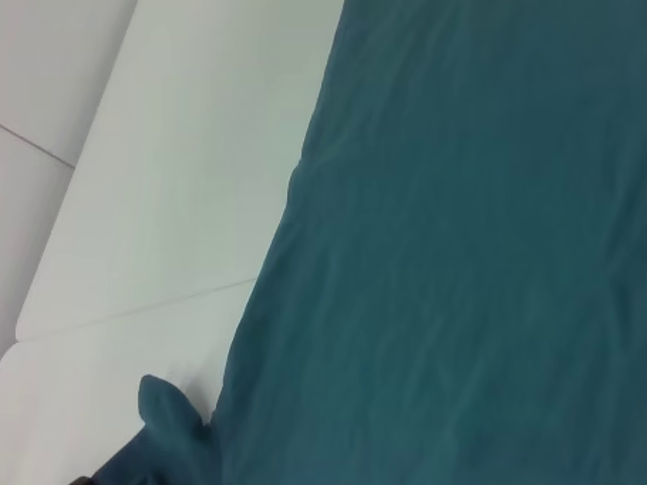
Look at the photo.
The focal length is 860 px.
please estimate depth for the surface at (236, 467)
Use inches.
19.4in
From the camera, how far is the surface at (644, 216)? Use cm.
37.2cm
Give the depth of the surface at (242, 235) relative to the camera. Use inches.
24.3in
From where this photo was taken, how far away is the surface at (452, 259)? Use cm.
44.7cm
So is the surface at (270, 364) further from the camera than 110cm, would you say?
nope
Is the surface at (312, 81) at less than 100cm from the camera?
yep
